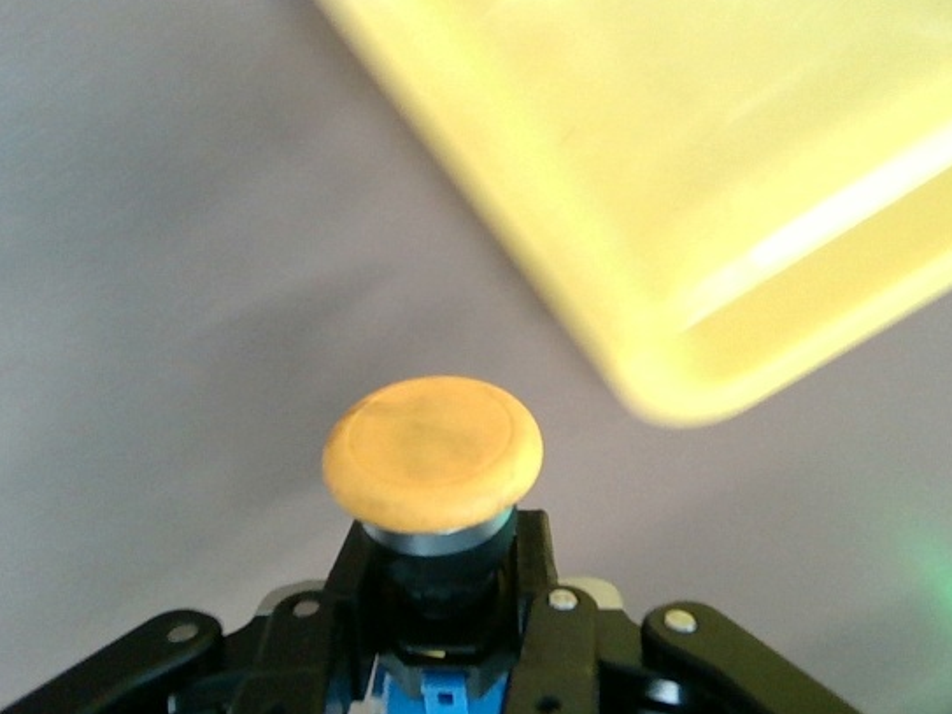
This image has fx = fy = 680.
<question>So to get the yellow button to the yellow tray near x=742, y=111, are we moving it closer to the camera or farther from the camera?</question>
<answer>farther</answer>
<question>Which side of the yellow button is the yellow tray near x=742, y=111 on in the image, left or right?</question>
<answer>right</answer>
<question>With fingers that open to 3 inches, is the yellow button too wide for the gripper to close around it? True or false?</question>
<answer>False</answer>
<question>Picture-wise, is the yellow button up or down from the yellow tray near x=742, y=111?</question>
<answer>down</answer>
